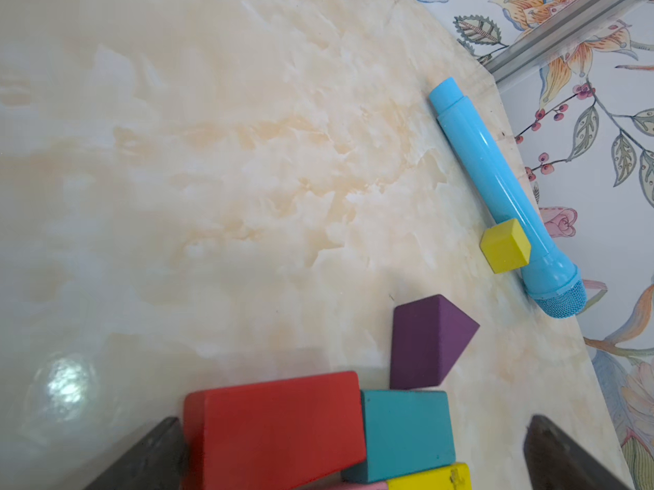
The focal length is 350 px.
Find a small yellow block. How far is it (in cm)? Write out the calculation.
Pixel: (505, 244)
Opposite edges: (495, 226), (516, 268)
Apparent span = √((516 − 495)² + (268 − 226)²) = 47 px
Physical span ≈ 3.8 cm
Distance from the camera = focal length × physical span / apparent span = 350 × 3.8 / 47 = 28.3 cm
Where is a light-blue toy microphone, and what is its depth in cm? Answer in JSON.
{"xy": [495, 191], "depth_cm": 31.2}
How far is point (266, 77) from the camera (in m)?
0.175
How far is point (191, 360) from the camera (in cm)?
11.0
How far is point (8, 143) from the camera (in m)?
0.094
